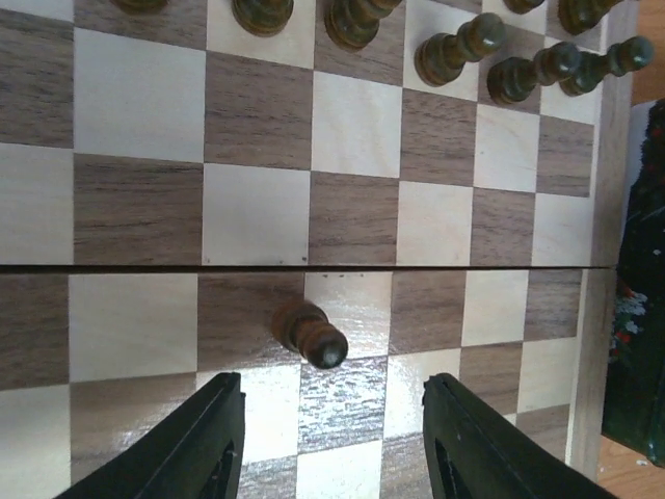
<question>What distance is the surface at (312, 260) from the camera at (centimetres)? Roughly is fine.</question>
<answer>12 centimetres</answer>
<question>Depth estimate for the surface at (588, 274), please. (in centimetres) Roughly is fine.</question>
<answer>17 centimetres</answer>
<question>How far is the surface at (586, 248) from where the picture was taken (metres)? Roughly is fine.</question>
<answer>0.17 metres</answer>
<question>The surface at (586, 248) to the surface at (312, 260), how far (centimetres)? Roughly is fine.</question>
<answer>12 centimetres</answer>
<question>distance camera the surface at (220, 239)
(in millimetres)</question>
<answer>113 millimetres</answer>
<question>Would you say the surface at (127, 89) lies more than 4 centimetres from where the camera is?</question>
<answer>yes</answer>
